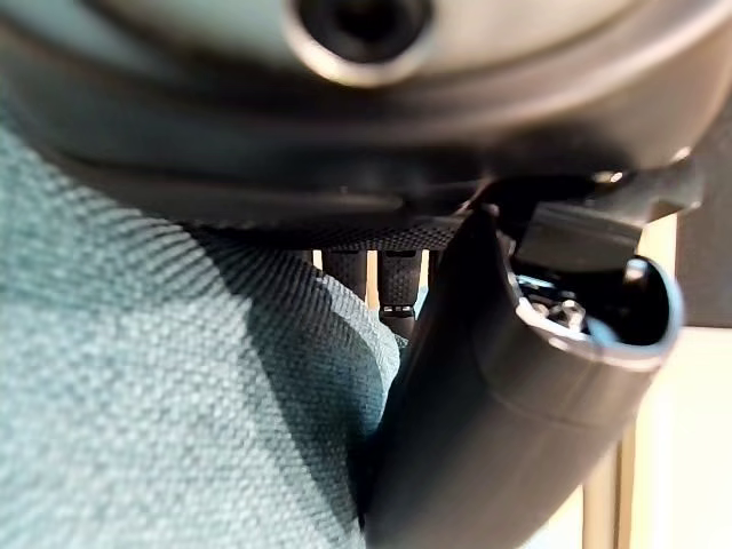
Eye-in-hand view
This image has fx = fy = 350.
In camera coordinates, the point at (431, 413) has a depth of 8cm.
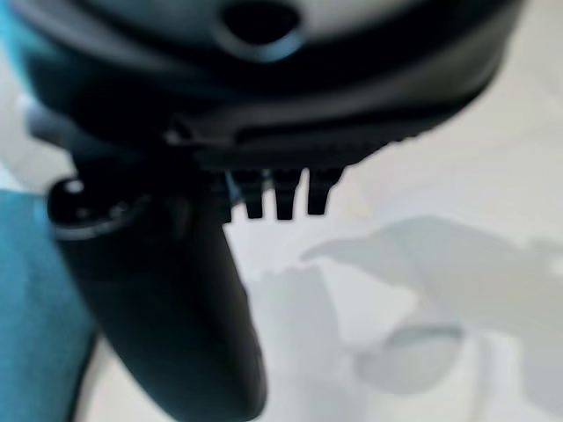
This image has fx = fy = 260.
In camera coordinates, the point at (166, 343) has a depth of 7cm.
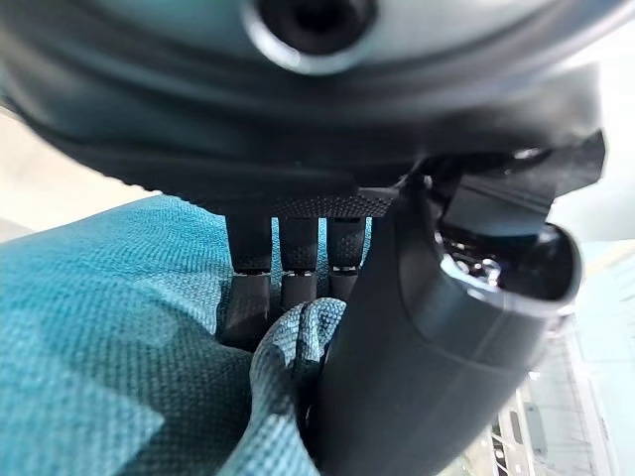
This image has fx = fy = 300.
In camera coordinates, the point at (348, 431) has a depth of 7cm.
